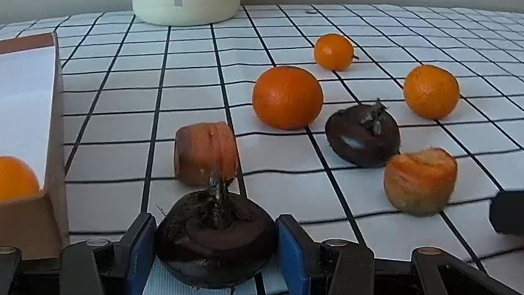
With x increasing rightward in the image, would sorting the list [the small orange fruit at [288, 98], the small brown fruit at [420, 180]] by ascending x leave it unchanged?
Answer: yes
If the left and right halves of the photo were swapped, would the small brown fruit at [420, 180] end up in the left half?
Answer: yes
To stretch a string straight from the camera to one object, which needs the shorter string, the small orange fruit at [288, 98] or the dark fruit at [215, 239]?
Answer: the dark fruit
Suppose a person claims the small orange fruit at [288, 98] is farther from the lens than the dark fruit at [215, 239]. Is that person right or wrong?
Answer: right
